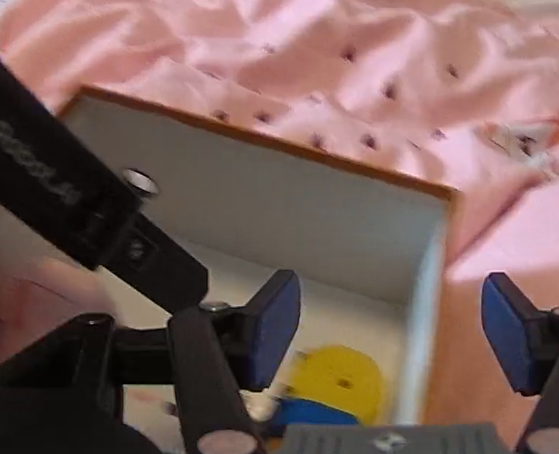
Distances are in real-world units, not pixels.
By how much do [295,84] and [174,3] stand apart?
6.38 inches

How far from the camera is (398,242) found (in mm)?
277

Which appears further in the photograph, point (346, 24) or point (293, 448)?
point (346, 24)

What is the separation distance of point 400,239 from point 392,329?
0.061 meters

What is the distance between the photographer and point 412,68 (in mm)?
417

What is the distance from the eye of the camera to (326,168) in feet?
0.854

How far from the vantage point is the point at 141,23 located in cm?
45.3

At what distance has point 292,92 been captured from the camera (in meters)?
0.417

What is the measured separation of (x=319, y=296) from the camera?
31.9cm

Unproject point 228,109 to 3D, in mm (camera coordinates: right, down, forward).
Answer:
(-39, -85, 398)

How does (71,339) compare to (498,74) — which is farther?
(498,74)

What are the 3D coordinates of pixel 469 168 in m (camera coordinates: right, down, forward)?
(0.129, -0.039, 0.357)

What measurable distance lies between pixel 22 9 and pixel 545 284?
0.497 metres

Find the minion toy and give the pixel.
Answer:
(339, 376)

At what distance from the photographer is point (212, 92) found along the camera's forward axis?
0.398 m

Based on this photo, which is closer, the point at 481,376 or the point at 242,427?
the point at 242,427

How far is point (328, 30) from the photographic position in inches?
16.96

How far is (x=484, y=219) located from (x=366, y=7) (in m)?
0.231
